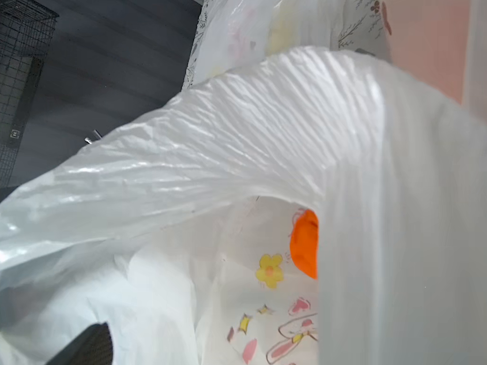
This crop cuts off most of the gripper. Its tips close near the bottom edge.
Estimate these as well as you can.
L/R offset from the fingertips to the plastic bag located at (450, 364) = right 4.6 cm
